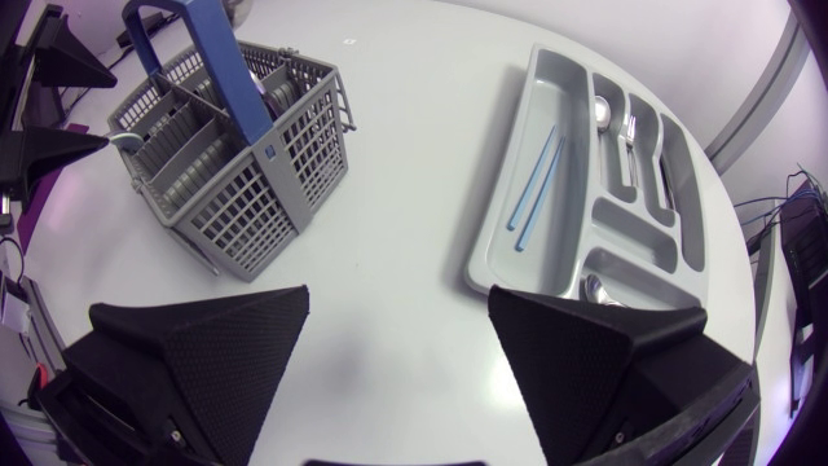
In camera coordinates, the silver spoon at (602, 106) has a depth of 0.33 m.
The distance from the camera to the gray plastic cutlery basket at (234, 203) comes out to 0.16 m.
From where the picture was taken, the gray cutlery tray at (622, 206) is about 0.22 m away.
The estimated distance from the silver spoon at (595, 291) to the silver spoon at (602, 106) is 0.28 m.
